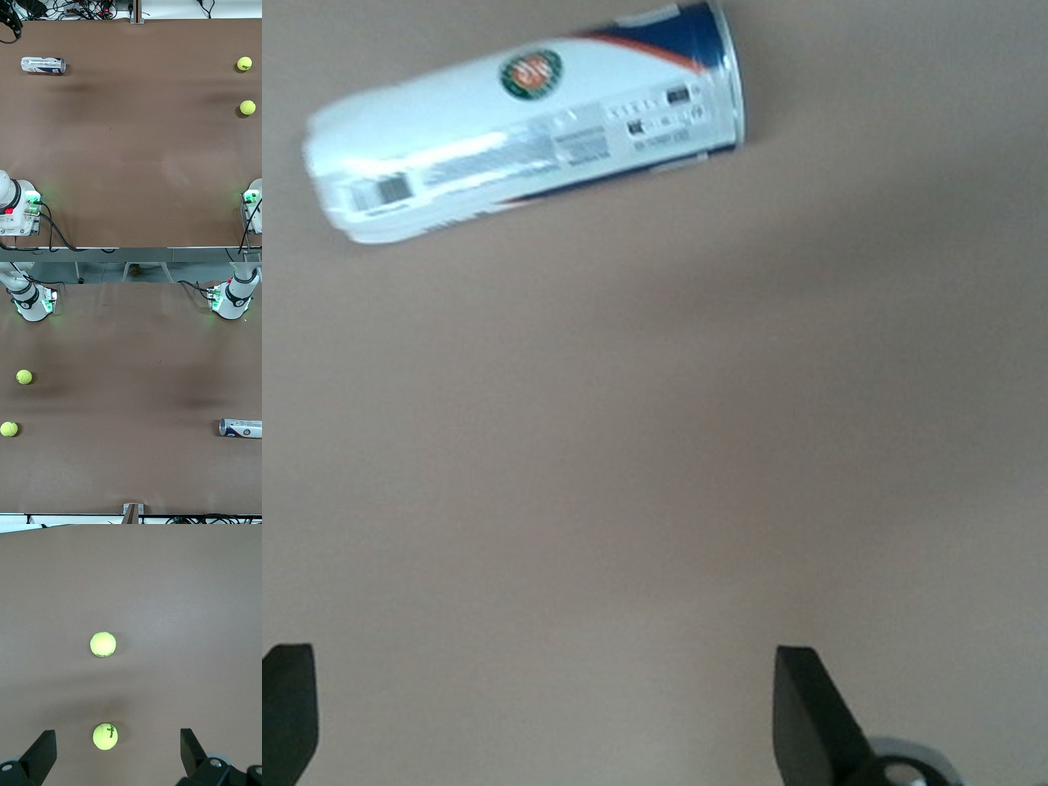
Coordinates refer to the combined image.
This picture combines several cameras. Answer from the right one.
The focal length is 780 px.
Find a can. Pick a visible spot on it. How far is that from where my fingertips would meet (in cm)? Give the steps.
Where the fingertips would meet: pixel (546, 691), depth ≈ 16.4 cm
Can: pixel (527, 117), depth ≈ 35.9 cm
Forward = object depth - fingertip depth = 35.9 - 16.4 = 19.5 cm
Right of the fingertips ≈ -2.1 cm
Down from the fingertips ≈ -19.2 cm
Distance = sqrt(forward^2 + right^2 + down^2) = sqrt(19.5^2 + (-2.1)^2 + (-19.2)^2) = 27.4 cm
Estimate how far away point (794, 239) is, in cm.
45.4
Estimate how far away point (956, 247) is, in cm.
45.6
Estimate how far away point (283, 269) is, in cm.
45.9
